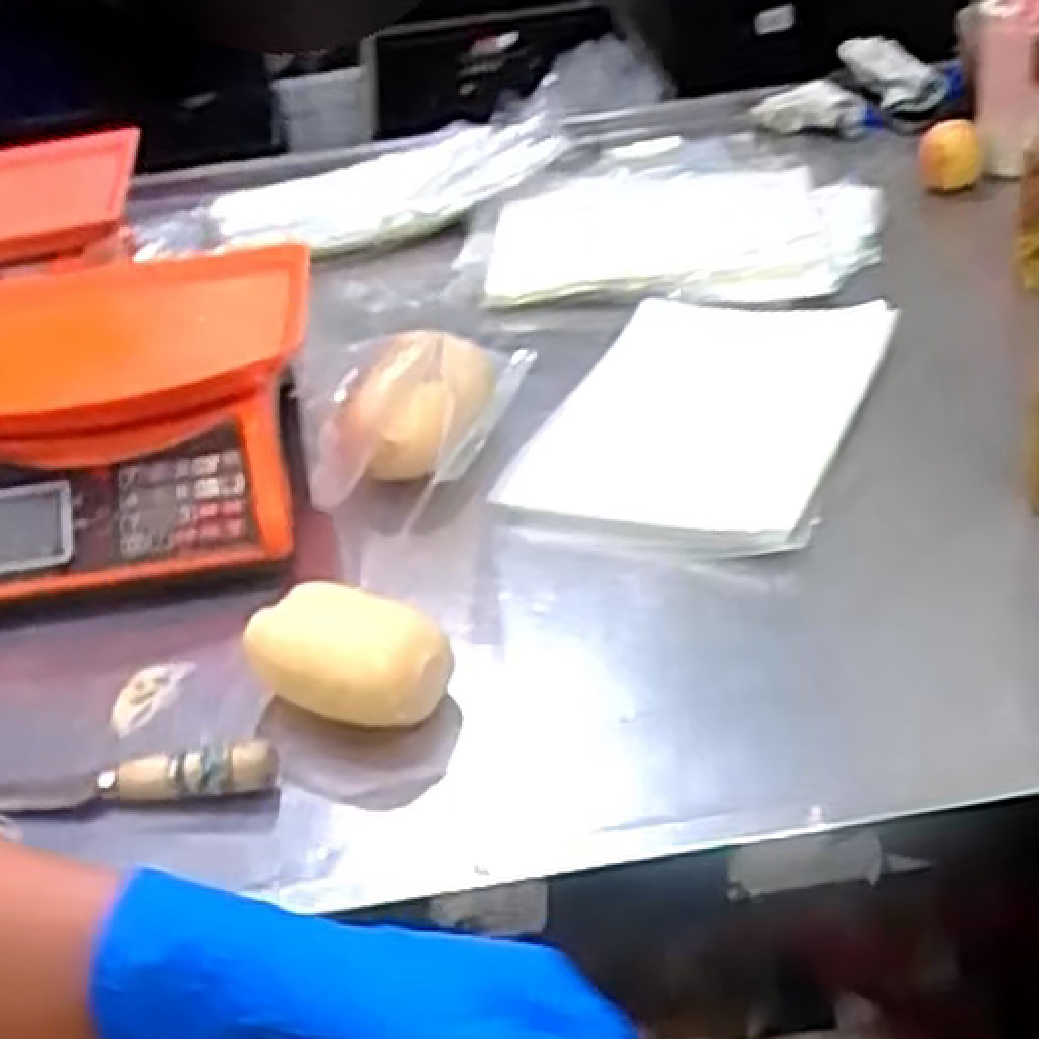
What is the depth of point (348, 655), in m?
0.762
